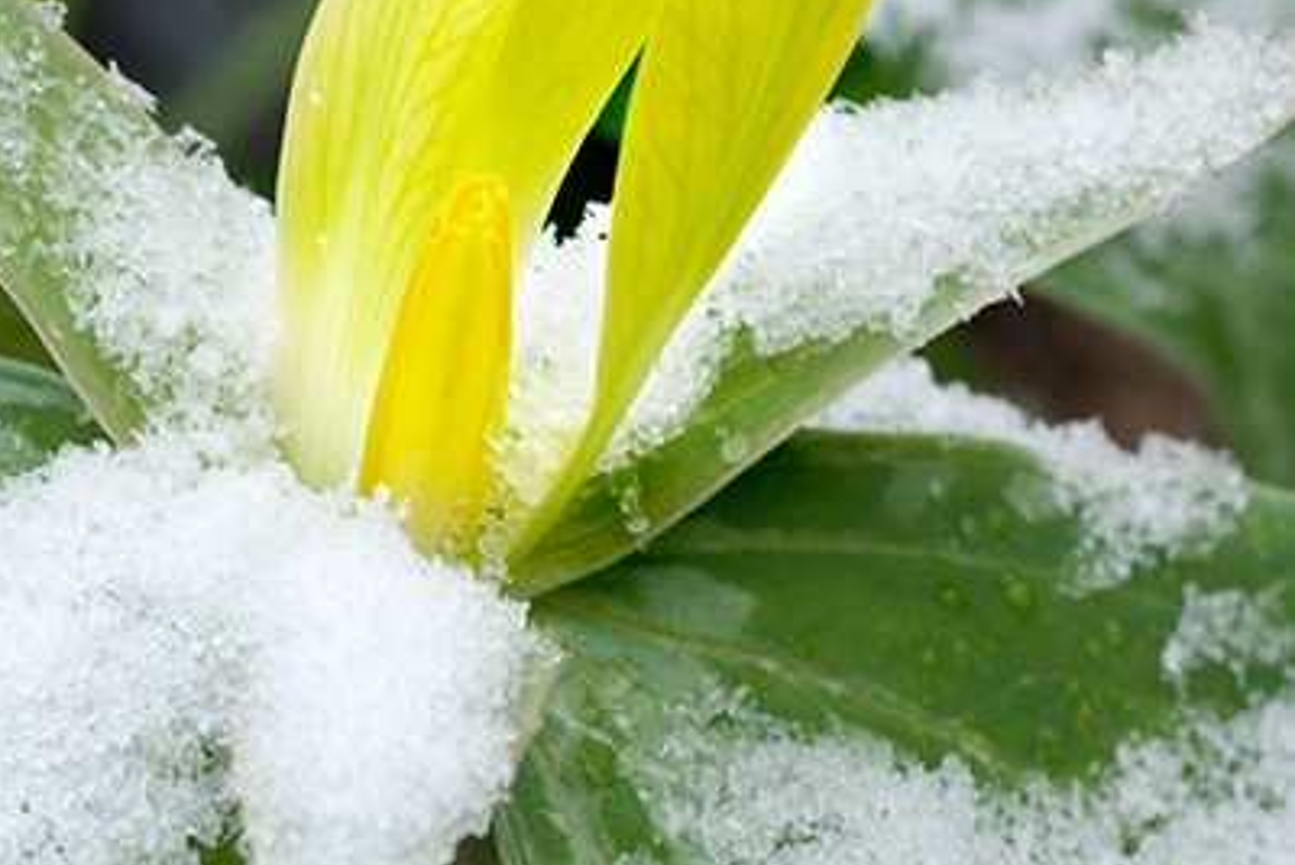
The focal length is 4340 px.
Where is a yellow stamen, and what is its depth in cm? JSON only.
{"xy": [448, 370], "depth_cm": 18.0}
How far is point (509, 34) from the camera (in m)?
0.176
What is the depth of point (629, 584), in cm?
19.3
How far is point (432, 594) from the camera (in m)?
0.178
